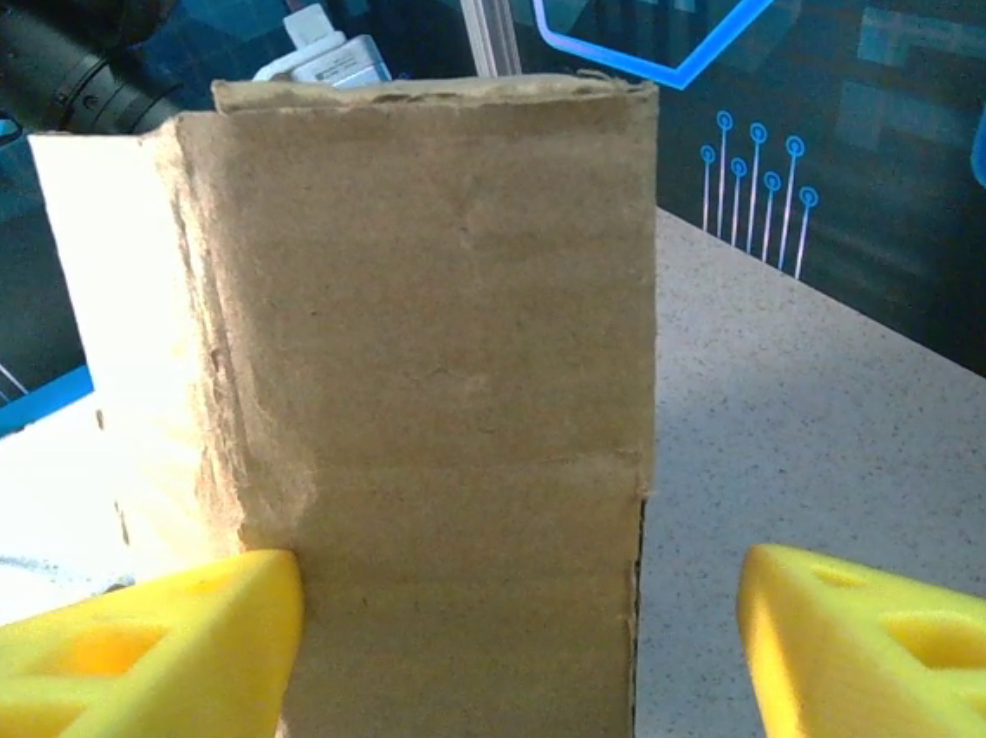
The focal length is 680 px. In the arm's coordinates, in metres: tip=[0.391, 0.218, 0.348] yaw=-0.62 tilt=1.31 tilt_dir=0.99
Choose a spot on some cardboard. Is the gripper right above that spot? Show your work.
Cardboard: at (366, 314)
Spot straight below the gripper: (515, 581)
Gap right in the picture ≈ -0.010 m
Gap up in the picture ≈ 0.014 m
Picture right, in the arm's axes = (cos(yaw), sin(yaw)) = (cos(-0.62), sin(-0.62)) = (0.814, -0.581)
Picture up, in the arm's axes = (-sin(yaw), cos(yaw)) = (0.581, 0.814)
Move = gap right * picture right + gap up * picture up = -0.010 * (0.814, -0.581) + 0.014 * (0.581, 0.814) = (0.000, 0.017) m
Target = tip + move = (0.391, 0.218) + (0.000, 0.017) = (0.391, 0.235) m
Length of the move = sqrt(0.000^2 + 0.017^2) = 0.017 m
Lined up (within 0.02 m)? 0.017 < 0.02, so yes
